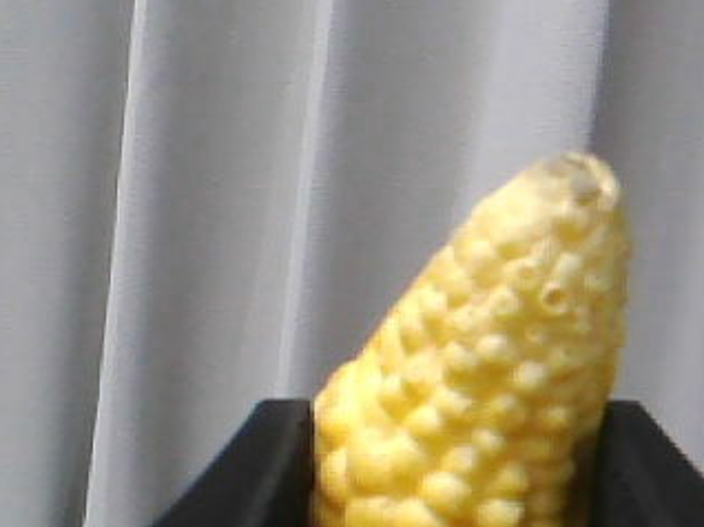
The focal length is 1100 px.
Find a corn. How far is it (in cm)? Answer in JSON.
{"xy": [457, 430], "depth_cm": 9.4}
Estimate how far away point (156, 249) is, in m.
0.72
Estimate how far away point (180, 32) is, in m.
0.70
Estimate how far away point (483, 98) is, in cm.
62.9
